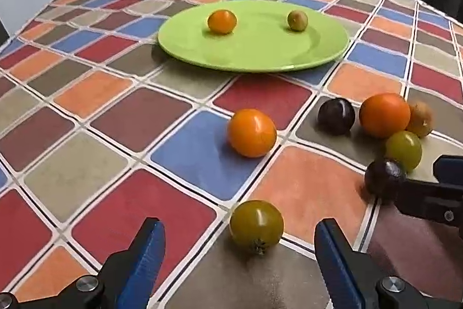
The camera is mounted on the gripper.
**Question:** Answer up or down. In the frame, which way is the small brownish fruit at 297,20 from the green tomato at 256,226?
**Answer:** up

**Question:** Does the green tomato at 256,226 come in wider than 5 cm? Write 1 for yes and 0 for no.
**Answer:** 0

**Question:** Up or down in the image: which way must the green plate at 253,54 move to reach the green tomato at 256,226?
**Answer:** down

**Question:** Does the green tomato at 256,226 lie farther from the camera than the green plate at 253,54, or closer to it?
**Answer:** closer

